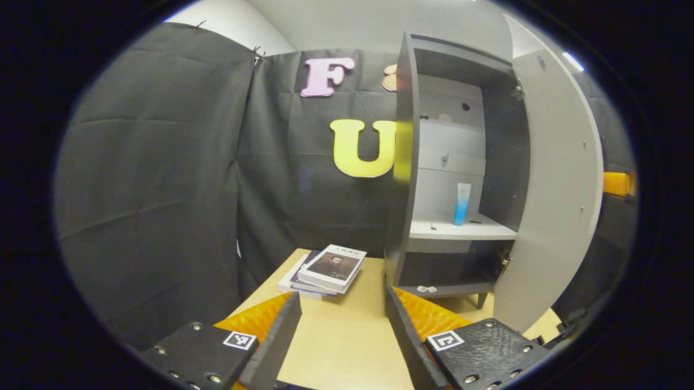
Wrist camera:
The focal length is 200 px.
Q1. What distance separates pixel (331, 283) from the camera?
A1. 22.6 in

Q2. From where this photo was taken, how far away is pixel (420, 245)?
A2. 29.1 in

Q3. please estimate depth for pixel (490, 95)
A3. 21.0 in

Q4. Is pixel (417, 277) more in the foreground than pixel (452, 254)? Answer yes or no.
A4. yes

Q5. Compared with pixel (436, 318), is pixel (361, 129) farther from the camera? Answer yes or no.
A5. yes

Q6. how far is pixel (361, 129) from pixel (452, 254) in real life
A6. 31.3 in

